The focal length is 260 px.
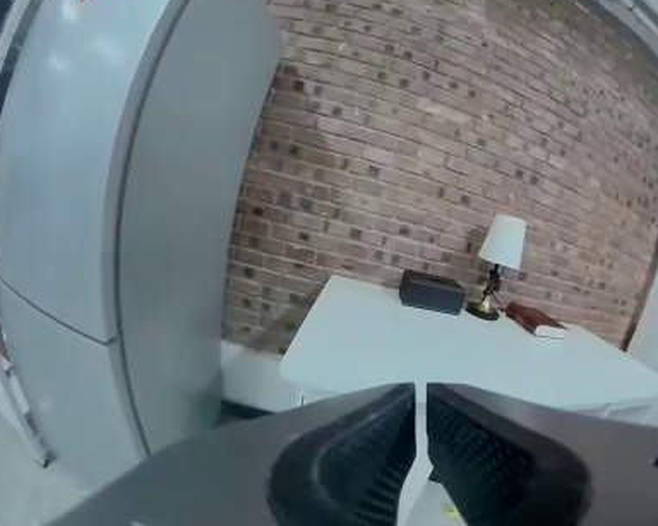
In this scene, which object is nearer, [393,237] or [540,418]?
[540,418]

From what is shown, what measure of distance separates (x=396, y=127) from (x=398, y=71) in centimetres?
22.0

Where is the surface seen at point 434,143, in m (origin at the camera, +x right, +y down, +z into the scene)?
(0.355, -0.436, 0.812)

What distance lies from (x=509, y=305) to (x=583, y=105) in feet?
3.240

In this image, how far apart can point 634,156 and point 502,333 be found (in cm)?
120.8

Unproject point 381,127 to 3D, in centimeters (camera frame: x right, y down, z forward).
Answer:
(16.1, -47.7, 83.0)

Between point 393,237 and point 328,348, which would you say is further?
point 393,237

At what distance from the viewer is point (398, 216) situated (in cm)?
88.7

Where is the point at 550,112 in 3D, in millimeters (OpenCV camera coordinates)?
(856, -640, 692)

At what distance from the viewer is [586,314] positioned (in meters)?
0.838

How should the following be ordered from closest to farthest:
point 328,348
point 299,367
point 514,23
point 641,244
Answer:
1. point 299,367
2. point 328,348
3. point 514,23
4. point 641,244

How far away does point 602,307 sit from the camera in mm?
816

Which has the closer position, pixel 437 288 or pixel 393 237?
pixel 437 288

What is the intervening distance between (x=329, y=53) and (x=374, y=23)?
21.0 centimetres

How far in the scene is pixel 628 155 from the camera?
63.6cm

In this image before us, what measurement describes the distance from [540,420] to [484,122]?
1.041m

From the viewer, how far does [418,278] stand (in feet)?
2.533

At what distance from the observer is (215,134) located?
24.76 inches

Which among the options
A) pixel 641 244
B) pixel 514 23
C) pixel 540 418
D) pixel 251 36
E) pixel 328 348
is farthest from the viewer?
pixel 641 244

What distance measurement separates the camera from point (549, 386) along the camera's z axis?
0.400 m

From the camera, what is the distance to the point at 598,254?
772 mm

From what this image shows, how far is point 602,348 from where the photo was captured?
0.594 meters

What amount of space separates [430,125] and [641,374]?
1.177 metres
